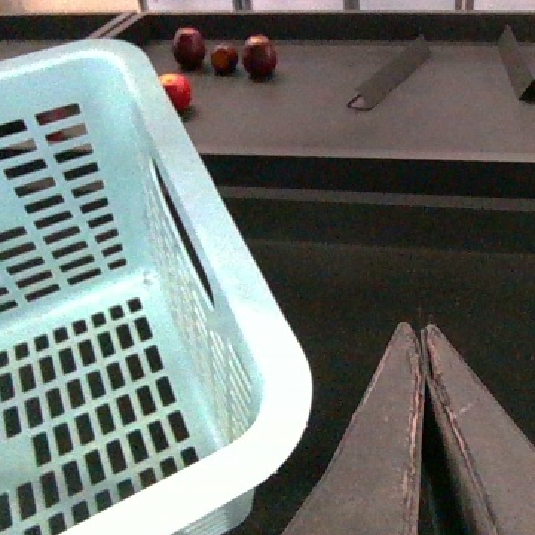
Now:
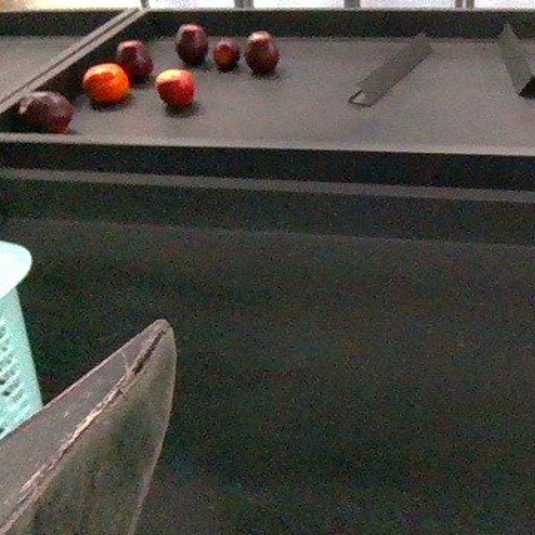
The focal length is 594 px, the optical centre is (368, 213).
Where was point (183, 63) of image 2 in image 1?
[180, 67]
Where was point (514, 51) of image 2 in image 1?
[514, 54]
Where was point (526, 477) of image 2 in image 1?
hidden
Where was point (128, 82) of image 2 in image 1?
hidden
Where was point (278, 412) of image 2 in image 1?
hidden
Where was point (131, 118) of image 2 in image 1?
hidden
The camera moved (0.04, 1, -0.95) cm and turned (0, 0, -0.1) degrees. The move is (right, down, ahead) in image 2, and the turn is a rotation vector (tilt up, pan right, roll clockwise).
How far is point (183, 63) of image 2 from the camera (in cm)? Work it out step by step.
Same point in image 1: (180, 67)
Lens distortion: small
With the camera's turn undone = (180, 67) rotated by (0, 0, 0.1) degrees = (180, 67)
Parallax in y = 67 − 63 = 4 px, too small to triangulate
Depth by eye ≈ 135.3 cm
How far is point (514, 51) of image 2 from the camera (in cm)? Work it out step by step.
Same point in image 1: (514, 54)
Lens distortion: small
With the camera's turn undone = (514, 54) rotated by (0, 0, 0.1) degrees = (514, 54)
Parallax in y = 54 − 51 = 3 px, too small to triangulate
Depth by eye ≈ 127.1 cm
